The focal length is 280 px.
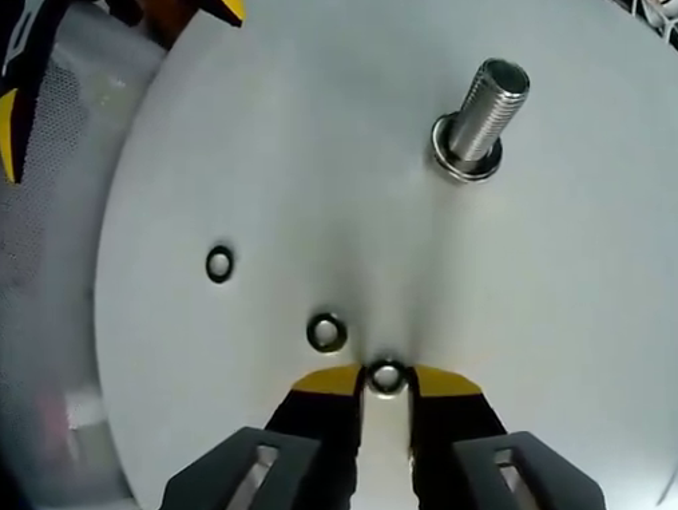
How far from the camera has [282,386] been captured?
4.95 inches

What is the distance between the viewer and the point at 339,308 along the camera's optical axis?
0.417 feet

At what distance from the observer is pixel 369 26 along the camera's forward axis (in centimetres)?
15.0

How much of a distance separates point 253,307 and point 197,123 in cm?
12.3

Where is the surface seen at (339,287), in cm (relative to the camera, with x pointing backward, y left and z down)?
(-12.9, 0.0, 1.5)

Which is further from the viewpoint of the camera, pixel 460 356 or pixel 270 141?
pixel 270 141

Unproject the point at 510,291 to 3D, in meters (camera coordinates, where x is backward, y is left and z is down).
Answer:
(-0.117, -0.081, 0.018)

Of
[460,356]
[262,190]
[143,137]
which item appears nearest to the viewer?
[460,356]

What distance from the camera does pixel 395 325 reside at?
12.3 centimetres

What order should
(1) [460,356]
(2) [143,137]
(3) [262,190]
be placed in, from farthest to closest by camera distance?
(2) [143,137] > (3) [262,190] > (1) [460,356]

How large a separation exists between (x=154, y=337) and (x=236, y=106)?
0.148m

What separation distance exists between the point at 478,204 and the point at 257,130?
0.126 m

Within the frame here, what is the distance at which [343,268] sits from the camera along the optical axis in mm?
129

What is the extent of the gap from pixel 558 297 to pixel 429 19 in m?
0.204

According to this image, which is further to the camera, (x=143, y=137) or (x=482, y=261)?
(x=143, y=137)

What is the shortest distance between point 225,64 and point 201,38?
67mm

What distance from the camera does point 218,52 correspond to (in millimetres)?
164

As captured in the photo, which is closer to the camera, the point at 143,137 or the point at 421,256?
the point at 421,256

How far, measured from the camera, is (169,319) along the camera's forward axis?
139mm

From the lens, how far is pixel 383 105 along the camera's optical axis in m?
0.139

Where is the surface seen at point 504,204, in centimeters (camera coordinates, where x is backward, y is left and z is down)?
(-12.3, -8.2, -2.5)

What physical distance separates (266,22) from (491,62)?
0.623 feet

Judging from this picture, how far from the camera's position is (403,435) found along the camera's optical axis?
0.376 ft
